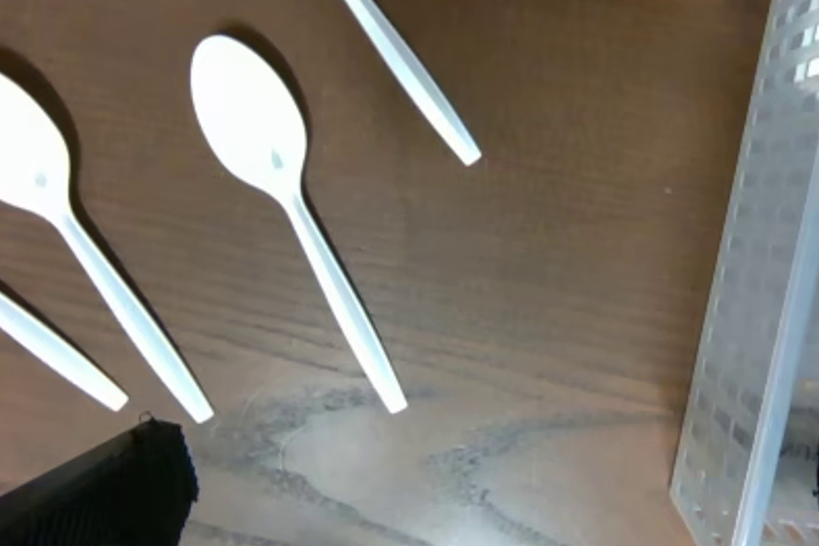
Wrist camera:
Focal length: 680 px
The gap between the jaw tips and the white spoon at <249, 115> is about 21.2 centimetres.
